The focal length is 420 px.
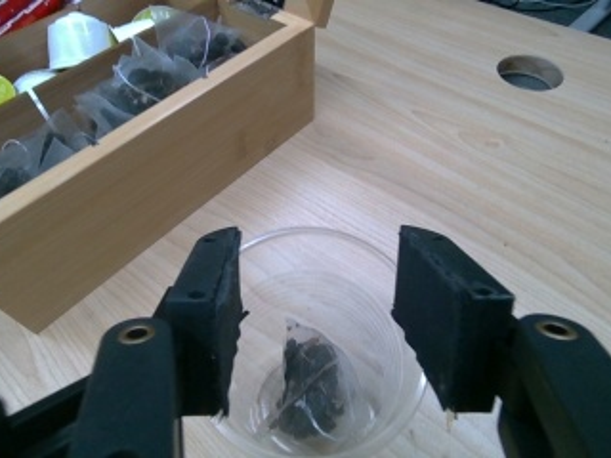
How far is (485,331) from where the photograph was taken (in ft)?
0.242

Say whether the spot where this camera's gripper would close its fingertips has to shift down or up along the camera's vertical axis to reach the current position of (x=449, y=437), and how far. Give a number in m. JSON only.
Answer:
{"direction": "down", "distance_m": 0.085}

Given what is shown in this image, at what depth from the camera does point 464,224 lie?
0.256 m

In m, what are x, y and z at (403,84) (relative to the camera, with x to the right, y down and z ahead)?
(0.079, -0.116, 0.338)

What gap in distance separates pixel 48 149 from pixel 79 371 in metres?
0.119

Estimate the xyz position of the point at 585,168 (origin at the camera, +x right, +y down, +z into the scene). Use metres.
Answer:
(0.184, -0.040, 0.282)

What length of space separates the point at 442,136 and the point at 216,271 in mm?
260

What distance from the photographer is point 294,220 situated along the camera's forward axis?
259 millimetres

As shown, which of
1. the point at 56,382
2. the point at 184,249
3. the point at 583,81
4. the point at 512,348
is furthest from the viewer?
the point at 583,81

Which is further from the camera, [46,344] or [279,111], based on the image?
[279,111]

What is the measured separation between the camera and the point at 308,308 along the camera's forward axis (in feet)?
0.731

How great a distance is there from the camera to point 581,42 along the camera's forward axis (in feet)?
1.207

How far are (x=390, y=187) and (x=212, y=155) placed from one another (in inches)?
4.54

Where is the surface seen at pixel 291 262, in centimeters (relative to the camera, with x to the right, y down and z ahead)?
(-0.9, 1.9, 23.9)

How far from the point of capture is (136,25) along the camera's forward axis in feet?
0.901

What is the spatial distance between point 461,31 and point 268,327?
327 millimetres

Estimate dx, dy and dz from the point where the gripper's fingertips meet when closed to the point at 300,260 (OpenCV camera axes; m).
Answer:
(-0.006, 0.010, 0.128)

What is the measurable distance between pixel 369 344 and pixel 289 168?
131 mm

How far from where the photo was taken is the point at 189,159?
0.235m

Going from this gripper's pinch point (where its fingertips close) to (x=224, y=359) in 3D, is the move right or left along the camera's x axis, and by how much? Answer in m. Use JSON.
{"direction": "left", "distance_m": 0.018}

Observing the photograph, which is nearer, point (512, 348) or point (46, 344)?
point (512, 348)

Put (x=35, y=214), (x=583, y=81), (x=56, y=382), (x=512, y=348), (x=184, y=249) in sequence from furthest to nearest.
(x=583, y=81) > (x=184, y=249) > (x=56, y=382) > (x=35, y=214) > (x=512, y=348)

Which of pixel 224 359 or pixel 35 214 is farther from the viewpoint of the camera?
pixel 35 214

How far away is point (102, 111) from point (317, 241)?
0.142 m

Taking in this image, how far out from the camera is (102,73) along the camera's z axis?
9.60 inches

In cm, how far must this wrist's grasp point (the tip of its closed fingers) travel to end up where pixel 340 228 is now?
14.4

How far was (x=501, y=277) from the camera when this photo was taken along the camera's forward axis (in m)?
0.234
